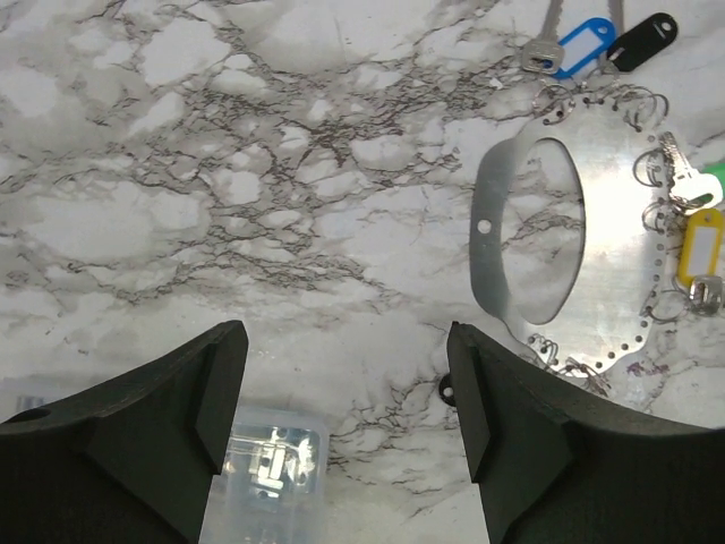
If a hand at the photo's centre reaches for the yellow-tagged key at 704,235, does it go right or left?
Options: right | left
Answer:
right
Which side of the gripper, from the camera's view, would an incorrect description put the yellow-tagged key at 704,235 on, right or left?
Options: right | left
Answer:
left
